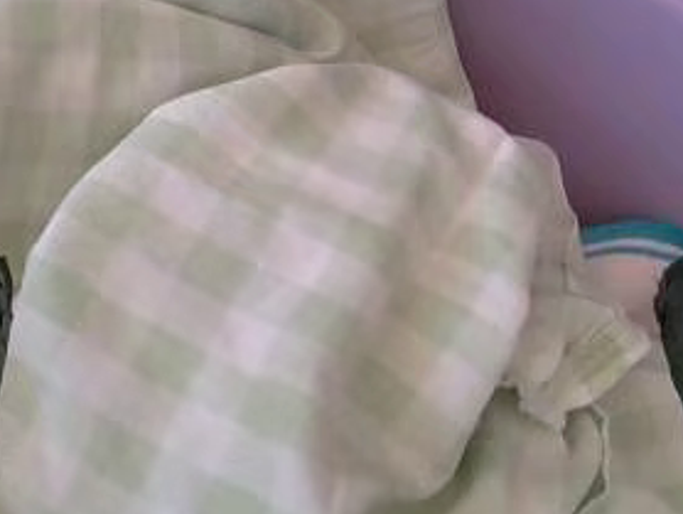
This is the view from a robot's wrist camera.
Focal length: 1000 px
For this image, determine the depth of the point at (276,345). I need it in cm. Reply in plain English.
Looks like 20 centimetres.
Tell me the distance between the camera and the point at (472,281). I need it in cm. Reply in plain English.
22 centimetres, roughly.
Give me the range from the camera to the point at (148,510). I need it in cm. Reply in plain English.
Close to 20 centimetres.
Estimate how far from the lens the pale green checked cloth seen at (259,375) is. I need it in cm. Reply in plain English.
Looks like 20 centimetres.
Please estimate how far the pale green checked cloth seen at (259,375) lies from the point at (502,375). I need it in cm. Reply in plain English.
They're about 6 centimetres apart.
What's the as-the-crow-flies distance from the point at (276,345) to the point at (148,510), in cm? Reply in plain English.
Looks like 4 centimetres.
